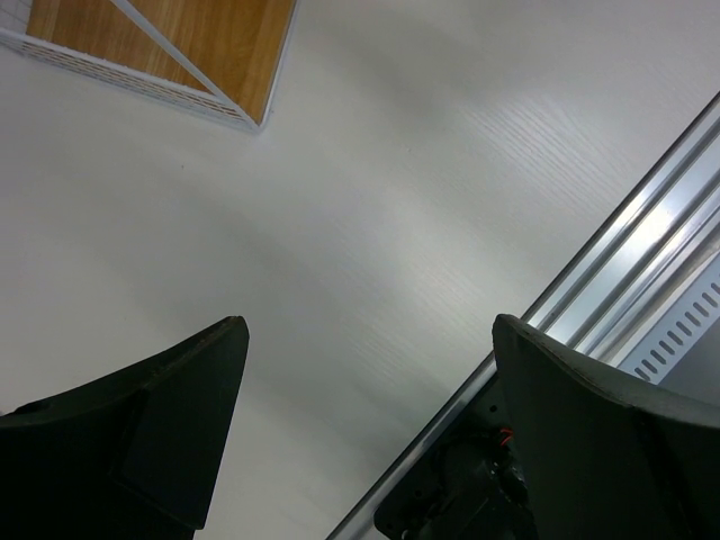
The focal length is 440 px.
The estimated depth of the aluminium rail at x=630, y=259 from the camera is 37.5 centimetres.
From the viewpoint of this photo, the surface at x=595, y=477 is 8.1 centimetres away.
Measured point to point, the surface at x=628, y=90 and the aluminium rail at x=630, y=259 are 14.1 centimetres apart.
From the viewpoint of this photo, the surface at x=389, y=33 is 35.2 centimetres away.
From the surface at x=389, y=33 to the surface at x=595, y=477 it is 35.7 centimetres.
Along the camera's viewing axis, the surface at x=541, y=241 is 37.2 centimetres out.
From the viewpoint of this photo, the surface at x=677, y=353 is 38.4 centimetres away.
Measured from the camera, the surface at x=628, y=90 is 36.0 centimetres away.
